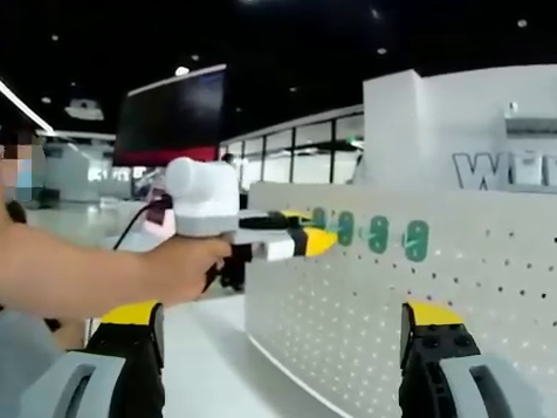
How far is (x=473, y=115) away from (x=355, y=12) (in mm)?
1589

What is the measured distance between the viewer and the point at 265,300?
1.585ft

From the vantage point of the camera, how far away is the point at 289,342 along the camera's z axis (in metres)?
0.415

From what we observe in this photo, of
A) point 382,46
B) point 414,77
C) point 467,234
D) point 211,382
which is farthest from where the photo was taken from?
point 414,77

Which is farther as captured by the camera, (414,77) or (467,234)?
(414,77)

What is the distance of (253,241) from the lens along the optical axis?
251mm

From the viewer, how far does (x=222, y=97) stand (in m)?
0.718

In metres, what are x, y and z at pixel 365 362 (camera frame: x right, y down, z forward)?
(0.117, 0.213, 0.278)

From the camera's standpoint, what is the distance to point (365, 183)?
2738mm

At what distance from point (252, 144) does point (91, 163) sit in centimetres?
363.8

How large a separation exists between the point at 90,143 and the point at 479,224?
18.920 feet

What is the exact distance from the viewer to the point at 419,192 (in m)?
0.232

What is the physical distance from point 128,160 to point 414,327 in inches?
41.65

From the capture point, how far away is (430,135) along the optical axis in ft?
7.504

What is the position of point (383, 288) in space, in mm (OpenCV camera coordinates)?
(124, 97, 268)

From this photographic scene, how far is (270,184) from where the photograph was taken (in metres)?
0.464

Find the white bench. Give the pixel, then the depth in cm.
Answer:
(219, 392), 34.5 cm

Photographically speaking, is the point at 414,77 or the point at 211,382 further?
the point at 414,77
